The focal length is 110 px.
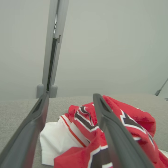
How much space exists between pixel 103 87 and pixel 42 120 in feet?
2.667

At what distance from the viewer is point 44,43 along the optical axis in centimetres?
52.3

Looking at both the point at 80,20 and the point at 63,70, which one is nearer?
the point at 80,20

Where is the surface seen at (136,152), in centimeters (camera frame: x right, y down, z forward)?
(2.7, 3.4, 5.7)

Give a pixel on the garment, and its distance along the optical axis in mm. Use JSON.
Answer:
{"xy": [141, 119], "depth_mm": 205}

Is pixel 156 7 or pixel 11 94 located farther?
pixel 156 7

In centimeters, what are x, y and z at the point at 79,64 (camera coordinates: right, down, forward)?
(-2.7, -11.5, 66.4)

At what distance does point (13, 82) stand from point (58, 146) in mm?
495

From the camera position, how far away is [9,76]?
1.712ft

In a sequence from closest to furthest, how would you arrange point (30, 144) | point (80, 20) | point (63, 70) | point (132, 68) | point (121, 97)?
point (30, 144)
point (121, 97)
point (80, 20)
point (63, 70)
point (132, 68)

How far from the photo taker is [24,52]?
49.6cm

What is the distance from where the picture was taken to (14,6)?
1.306 ft

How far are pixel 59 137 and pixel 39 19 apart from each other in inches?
18.50

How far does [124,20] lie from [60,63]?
1.362 feet

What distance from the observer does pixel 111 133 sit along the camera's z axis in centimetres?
7.1

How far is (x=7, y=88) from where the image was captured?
1.797ft

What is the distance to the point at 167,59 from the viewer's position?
3.376 ft

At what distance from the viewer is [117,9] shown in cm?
58.8
